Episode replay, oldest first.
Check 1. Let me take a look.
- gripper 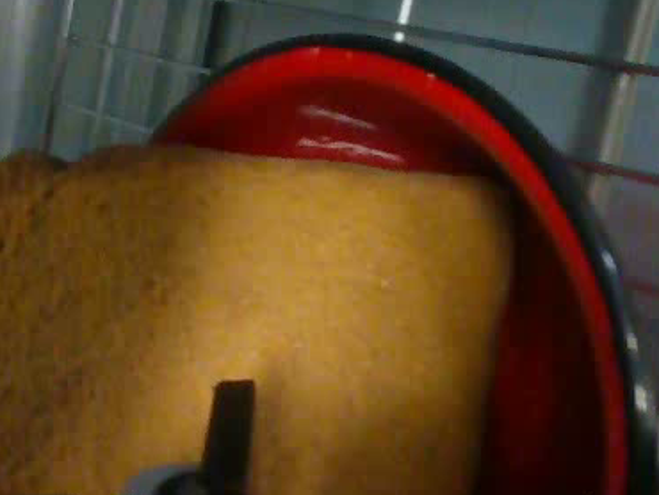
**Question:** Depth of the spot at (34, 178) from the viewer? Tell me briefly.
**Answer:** The spot at (34, 178) sits about 0.253 m away.

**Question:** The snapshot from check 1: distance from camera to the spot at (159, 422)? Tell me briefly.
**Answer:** About 0.243 m.

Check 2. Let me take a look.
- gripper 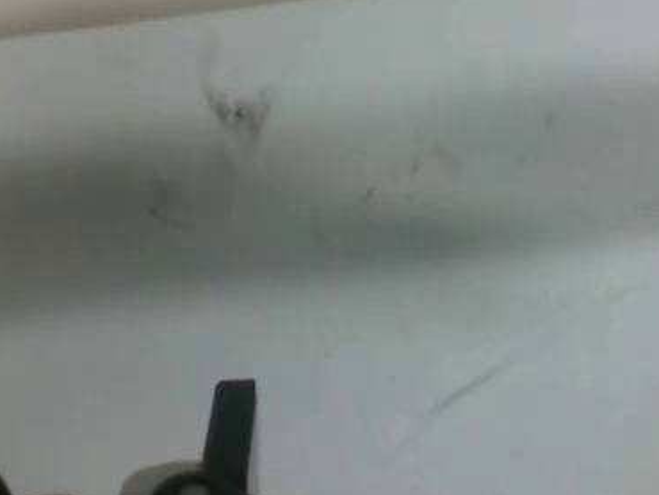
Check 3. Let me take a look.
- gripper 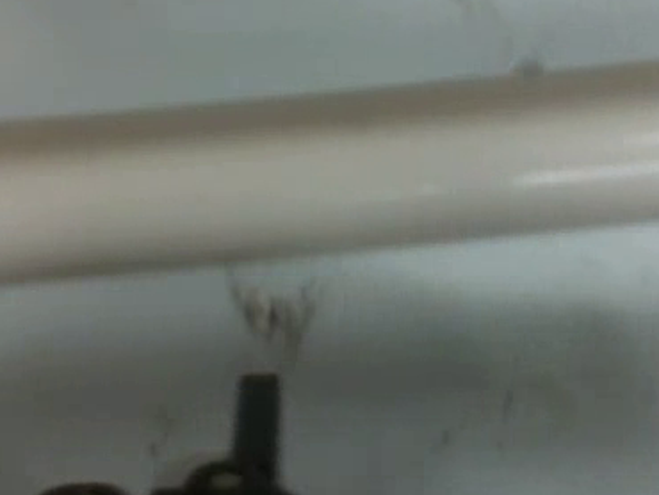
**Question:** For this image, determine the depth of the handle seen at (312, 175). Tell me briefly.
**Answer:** The camera is 0.133 m from the handle seen at (312, 175).

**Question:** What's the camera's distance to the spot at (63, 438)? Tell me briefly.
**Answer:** Roughly 0.235 m.

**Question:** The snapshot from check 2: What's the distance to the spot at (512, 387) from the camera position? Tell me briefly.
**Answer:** Looks like 0.311 m.

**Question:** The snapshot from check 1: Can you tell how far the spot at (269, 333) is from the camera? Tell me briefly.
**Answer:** That's 0.239 m.

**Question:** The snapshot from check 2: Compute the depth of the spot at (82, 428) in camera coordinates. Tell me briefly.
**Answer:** Roughly 0.314 m.

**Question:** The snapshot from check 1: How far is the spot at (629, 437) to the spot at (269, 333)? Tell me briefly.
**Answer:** Somewhere around 0.081 m.

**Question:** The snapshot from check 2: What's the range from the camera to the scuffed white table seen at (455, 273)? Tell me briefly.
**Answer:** I'd say 0.312 m.

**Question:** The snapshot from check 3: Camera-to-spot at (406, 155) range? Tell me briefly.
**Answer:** 0.134 m.

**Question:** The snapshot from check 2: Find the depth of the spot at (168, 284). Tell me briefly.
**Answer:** Around 0.317 m.

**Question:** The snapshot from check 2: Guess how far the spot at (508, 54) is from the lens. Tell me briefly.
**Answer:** It's roughly 0.322 m from the lens.

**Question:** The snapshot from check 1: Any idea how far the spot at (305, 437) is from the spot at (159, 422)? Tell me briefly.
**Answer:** It's about 0.033 m.

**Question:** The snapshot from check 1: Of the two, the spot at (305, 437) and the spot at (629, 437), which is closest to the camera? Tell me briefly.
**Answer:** I'd say the spot at (629, 437).

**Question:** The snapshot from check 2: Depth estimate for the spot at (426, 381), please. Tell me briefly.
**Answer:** Maybe 0.312 m.

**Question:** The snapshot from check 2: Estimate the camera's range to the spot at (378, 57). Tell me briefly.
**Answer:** Roughly 0.323 m from the viewpoint.

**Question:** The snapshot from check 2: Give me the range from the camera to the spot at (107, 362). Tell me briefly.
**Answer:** I'd say 0.315 m.

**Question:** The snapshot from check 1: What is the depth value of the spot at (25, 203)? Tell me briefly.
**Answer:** Somewhere near 0.251 m.

